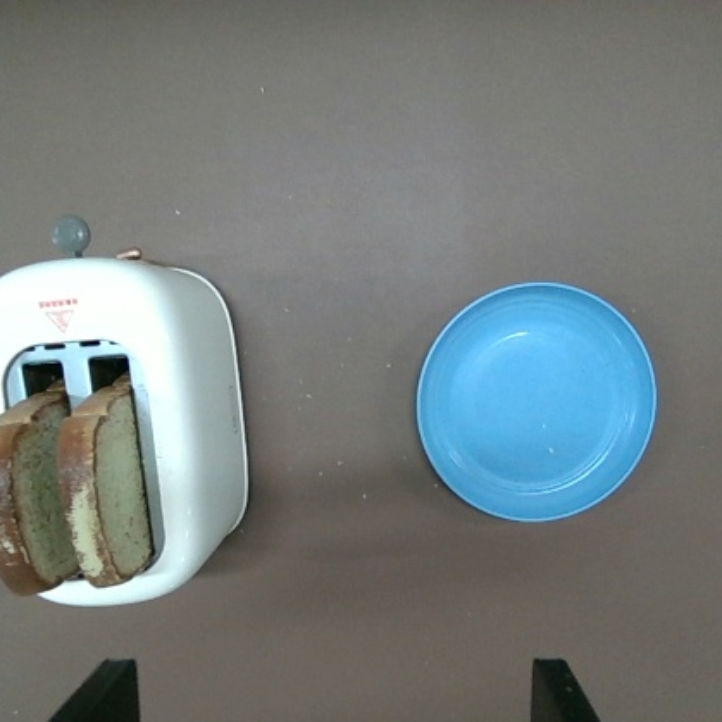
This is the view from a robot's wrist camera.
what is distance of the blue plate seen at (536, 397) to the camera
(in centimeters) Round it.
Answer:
56
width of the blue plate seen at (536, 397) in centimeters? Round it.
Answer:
20
